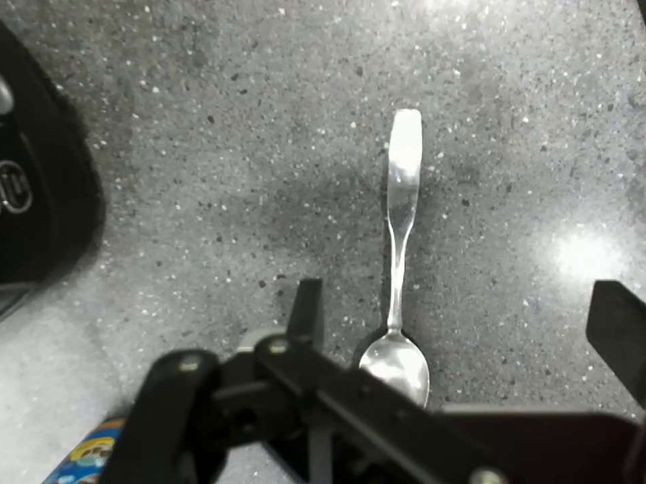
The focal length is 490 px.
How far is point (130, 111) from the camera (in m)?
0.25
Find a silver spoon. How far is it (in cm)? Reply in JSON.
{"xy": [392, 360], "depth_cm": 26.4}
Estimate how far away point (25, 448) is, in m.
0.32
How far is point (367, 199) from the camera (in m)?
0.25
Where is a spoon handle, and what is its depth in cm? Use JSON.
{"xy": [407, 143], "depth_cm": 23.2}
